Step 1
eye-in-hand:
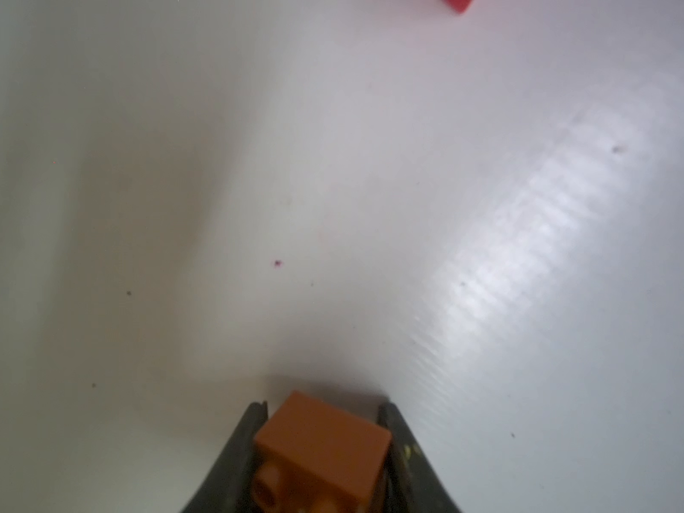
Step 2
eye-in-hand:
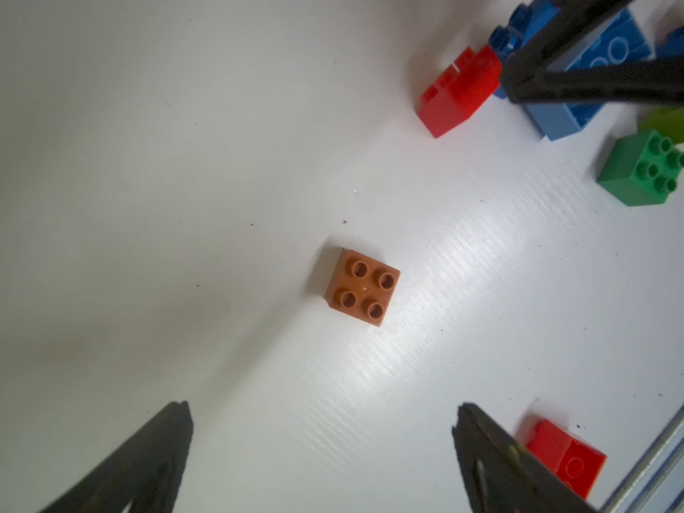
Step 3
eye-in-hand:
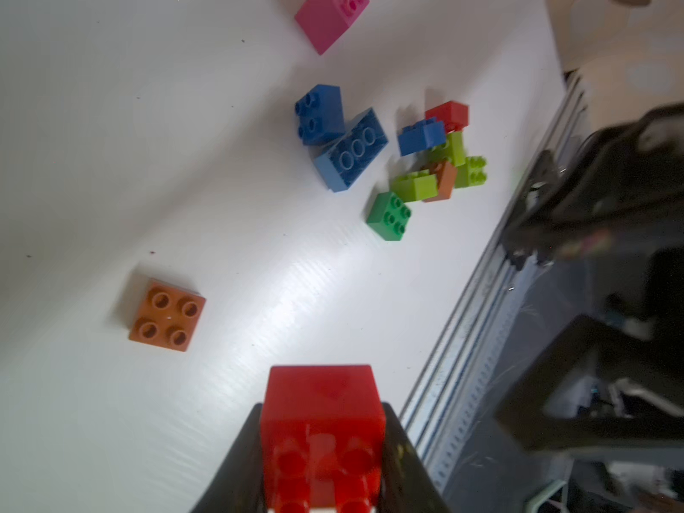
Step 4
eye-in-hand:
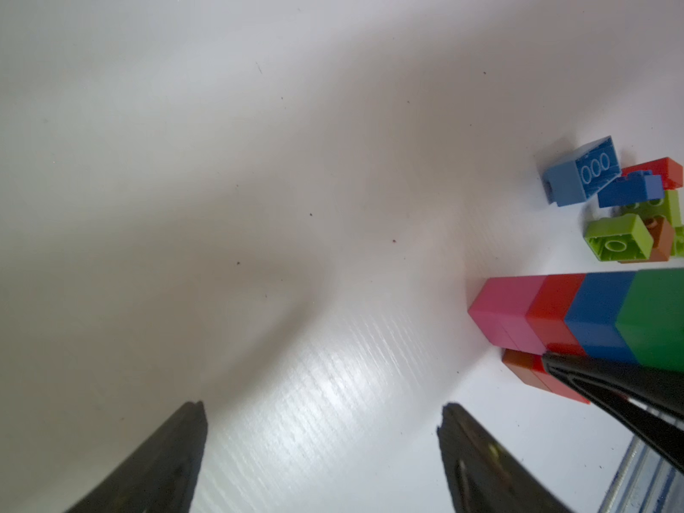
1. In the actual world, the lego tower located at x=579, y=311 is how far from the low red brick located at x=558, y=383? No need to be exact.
53 mm
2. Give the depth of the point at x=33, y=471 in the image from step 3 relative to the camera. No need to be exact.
139 mm
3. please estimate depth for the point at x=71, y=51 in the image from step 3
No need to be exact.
140 mm
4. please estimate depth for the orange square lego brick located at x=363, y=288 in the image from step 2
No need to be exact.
157 mm
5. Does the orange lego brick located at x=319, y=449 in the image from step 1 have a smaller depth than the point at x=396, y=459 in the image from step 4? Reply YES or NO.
YES
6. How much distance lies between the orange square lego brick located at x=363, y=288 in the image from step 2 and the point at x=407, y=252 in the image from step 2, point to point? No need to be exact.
42 mm
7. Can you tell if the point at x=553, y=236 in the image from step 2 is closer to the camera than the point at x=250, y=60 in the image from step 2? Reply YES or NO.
NO
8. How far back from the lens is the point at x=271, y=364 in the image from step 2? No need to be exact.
168 mm
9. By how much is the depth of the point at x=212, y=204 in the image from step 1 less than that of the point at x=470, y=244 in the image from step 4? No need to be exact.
121 mm
